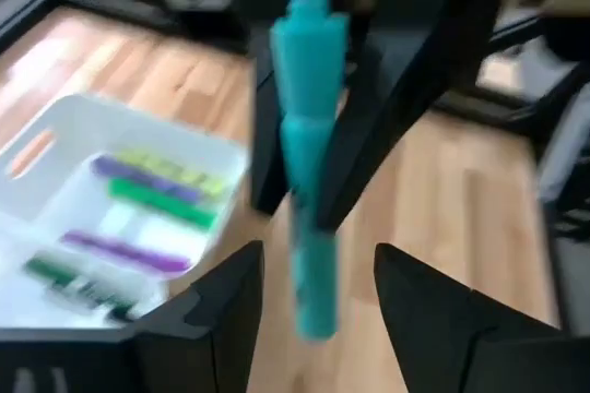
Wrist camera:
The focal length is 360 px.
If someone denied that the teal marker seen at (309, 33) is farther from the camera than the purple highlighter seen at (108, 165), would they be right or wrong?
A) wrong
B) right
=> B
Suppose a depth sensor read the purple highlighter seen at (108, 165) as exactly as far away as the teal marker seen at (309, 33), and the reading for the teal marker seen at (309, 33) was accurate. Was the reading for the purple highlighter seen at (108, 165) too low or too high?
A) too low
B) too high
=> A
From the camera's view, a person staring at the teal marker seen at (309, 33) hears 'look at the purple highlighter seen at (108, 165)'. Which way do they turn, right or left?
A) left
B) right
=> A
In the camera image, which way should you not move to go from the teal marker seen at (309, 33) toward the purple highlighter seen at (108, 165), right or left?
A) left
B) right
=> B
